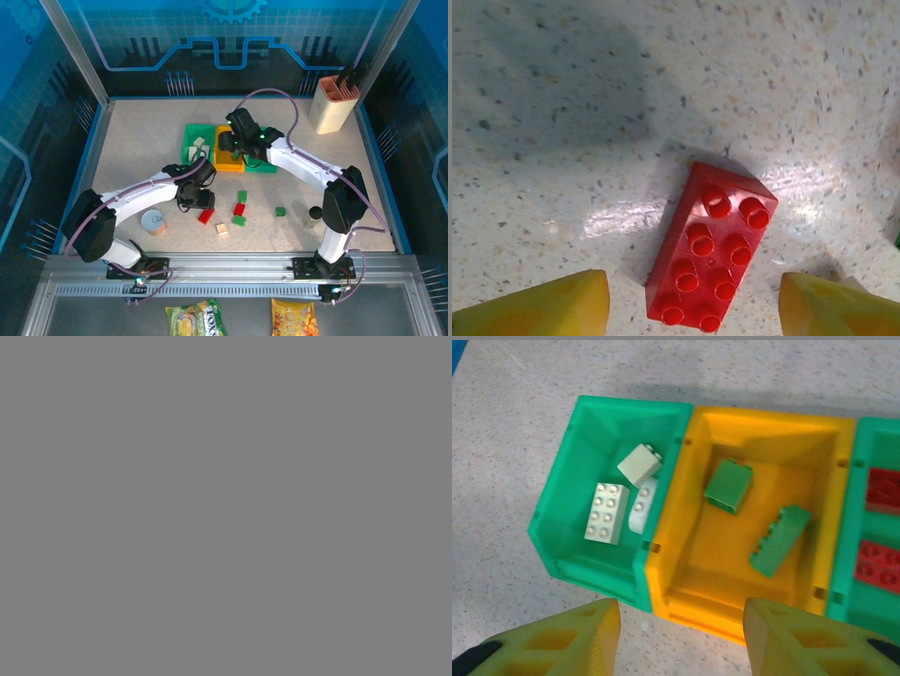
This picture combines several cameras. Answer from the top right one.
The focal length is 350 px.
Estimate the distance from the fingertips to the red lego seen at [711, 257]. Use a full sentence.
The gap between the jaw tips and the red lego seen at [711, 257] is about 42mm.
